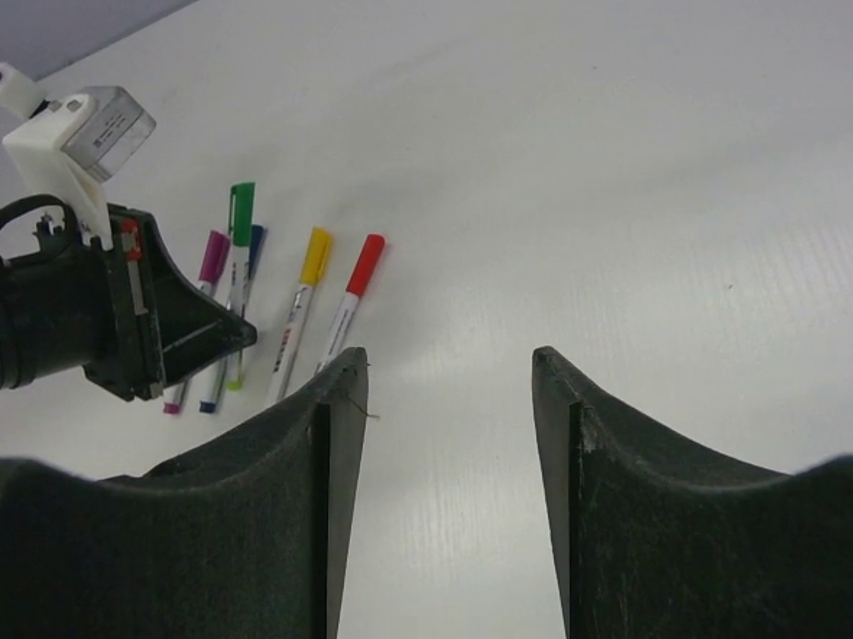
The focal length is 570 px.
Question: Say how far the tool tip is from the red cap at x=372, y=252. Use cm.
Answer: 23.0 cm.

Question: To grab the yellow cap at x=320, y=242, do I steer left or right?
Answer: Left.

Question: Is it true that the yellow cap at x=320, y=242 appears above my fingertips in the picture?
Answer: Yes.

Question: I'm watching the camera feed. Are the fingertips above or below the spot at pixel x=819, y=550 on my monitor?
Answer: Above.

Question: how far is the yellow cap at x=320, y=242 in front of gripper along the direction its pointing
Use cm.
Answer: 19.4 cm.

